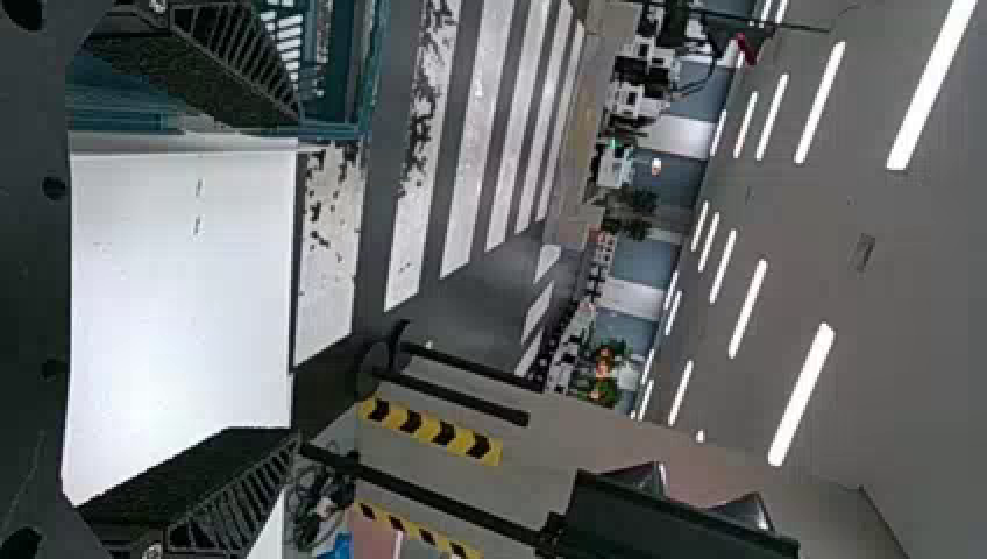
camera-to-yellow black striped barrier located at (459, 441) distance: 253 cm.
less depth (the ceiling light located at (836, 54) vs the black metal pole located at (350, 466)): The black metal pole.
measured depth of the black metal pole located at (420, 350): 300 cm.
